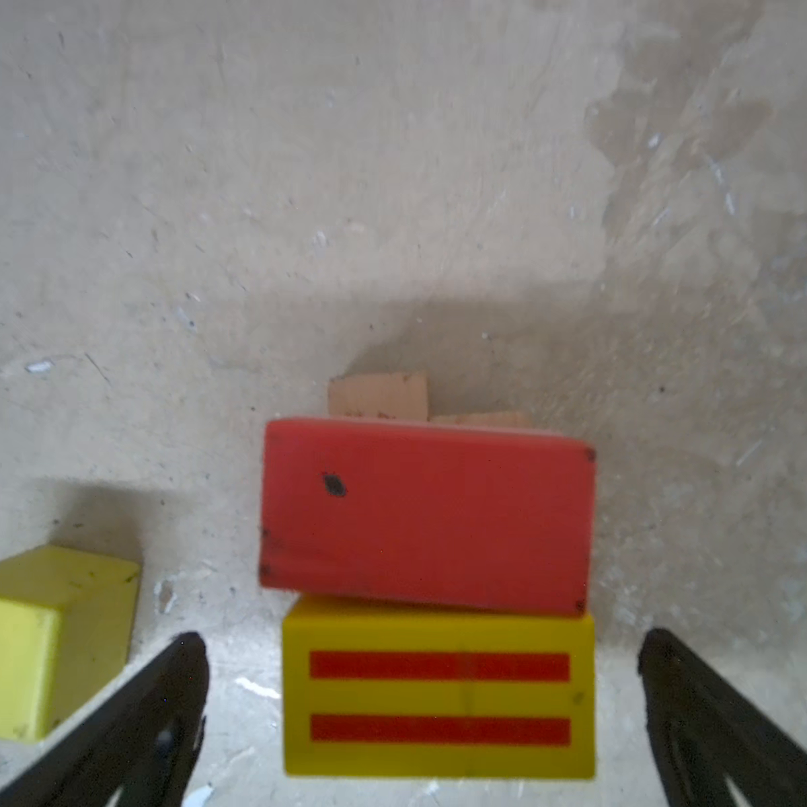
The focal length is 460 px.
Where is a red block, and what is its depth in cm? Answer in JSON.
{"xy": [426, 512], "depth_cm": 8.1}
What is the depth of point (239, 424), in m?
0.128
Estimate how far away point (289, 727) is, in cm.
8.4
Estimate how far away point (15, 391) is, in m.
0.130
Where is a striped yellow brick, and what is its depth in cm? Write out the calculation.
Position in the image: (440, 694)
Opposite edges: (282, 686), (594, 689)
Apparent size = √((594 - 282)² + (689 - 686)²) = 312 px
Physical size ≈ 5.7 cm
Depth = focal length · physical size / apparent size = 460 · 5.7 / 312 = 8.4 cm
